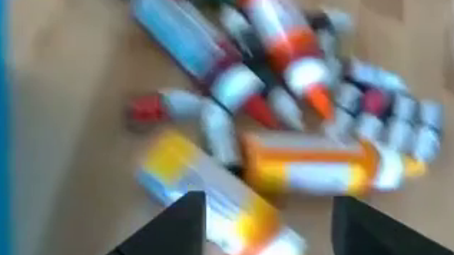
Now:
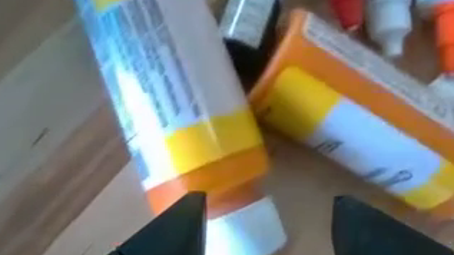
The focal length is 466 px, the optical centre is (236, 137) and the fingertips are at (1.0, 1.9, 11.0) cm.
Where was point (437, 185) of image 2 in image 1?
[353, 177]
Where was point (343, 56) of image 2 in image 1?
[282, 145]
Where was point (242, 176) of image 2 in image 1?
[270, 226]
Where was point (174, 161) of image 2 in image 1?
[242, 235]
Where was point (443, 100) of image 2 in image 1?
[334, 137]
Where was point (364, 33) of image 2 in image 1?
[280, 125]
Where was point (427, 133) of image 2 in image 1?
[337, 158]
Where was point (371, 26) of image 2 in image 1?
[281, 119]
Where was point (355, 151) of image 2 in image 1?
[310, 183]
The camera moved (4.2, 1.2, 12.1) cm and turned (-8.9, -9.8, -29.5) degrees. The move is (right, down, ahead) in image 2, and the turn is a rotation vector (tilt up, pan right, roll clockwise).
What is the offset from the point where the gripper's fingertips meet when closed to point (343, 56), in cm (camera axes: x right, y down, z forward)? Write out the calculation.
Same point in image 1: (282, 145)
Lens distortion: small
Without the rotation = (282, 145) rotated by (8.9, 9.8, 29.5) degrees = (370, 118)
Disparity in y = 118 - 56 = 62 px
Pixels from centre = 118 - 137 = -19 px
Depth = (focal length × move down - pixels from centre × move ahead) / disparity = (466 × 1.2 - (-19) × 12.1) / 62 = (559.2 - (-229.9)) / 62 = 789.1 / 62 = 12.7 cm
Right of the camera = (x - centre x) × depth / focal length = (343 - 236) × 12.7 / 466 = 2.9 cm
Down from the camera = (y - centre y) × depth / focal length = (56 - 137) × 12.7 / 466 = -2.2 cm
Offset = (right, down, depth) - fingertips = (2.9, -2.2, 12.7) - (1.0, 1.9, 11.0) = (1.9, -4.1, 1.7) cm
Would closing now pinch that exact spot? no
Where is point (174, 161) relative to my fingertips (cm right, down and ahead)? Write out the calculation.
Same point in image 1: (242, 235)
Lens distortion: small
Without the rotation = (242, 235) rotated by (8.9, 9.8, 29.5) degrees = (288, 175)
Disparity in x = 288 - 174 = 114 px
Pixels from centre = 288 - 236 = 52 px
Depth = (focal length × move right - pixels from centre × move ahead) / disparity = (466 × 4.2 - 52 × 12.1) / 114 = (1957.2 - 629.2) / 114 = 1328 / 114 = 11.6 cm
Right of the camera = (x - centre x) × depth / focal length = (174 - 236) × 11.6 / 466 = -1.5 cm
Down from the camera = (y - centre y) × depth / focal length = (161 - 137) × 11.6 / 466 = 0.6 cm
Offset = (right, down, depth) - fingertips = (-1.5, 0.6, 11.6) - (1.0, 1.9, 11.0) = (-2.5, -1.3, 0.6) cm
Would closing now pinch that exact spot? maybe
